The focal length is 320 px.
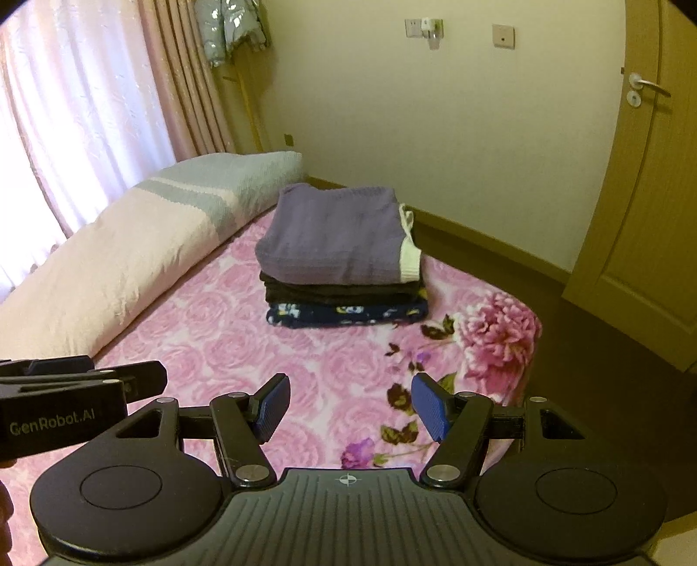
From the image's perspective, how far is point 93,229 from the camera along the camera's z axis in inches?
35.10

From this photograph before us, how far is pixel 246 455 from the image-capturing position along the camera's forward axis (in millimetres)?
65

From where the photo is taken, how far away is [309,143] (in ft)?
6.22

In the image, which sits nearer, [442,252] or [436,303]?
[436,303]

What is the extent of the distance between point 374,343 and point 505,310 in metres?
0.25

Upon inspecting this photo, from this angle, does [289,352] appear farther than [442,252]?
No

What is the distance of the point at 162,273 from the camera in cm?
70.5

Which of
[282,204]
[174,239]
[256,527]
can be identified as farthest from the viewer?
[174,239]

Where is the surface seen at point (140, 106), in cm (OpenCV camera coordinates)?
(-112.3, -106.4, 125.7)

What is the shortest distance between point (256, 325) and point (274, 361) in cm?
10.3

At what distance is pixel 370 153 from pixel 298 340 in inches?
54.70

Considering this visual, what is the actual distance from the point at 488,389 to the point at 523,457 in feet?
1.49

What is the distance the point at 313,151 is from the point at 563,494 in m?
2.16

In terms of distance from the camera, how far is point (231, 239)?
0.85 m

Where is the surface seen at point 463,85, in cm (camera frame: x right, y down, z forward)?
(47.0, -88.2, 105.0)

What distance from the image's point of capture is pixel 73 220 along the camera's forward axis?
1258mm

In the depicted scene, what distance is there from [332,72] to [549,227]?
1.32 metres

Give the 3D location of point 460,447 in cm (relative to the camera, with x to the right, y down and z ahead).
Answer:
(2.6, 3.4, 6.7)

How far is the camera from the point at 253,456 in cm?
6.4

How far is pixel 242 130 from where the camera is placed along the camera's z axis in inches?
75.69

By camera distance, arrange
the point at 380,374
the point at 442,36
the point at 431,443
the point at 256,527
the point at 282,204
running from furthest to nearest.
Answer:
the point at 442,36 > the point at 282,204 > the point at 380,374 > the point at 431,443 > the point at 256,527

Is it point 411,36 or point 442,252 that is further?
point 442,252

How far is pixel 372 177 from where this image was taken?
176.5 cm
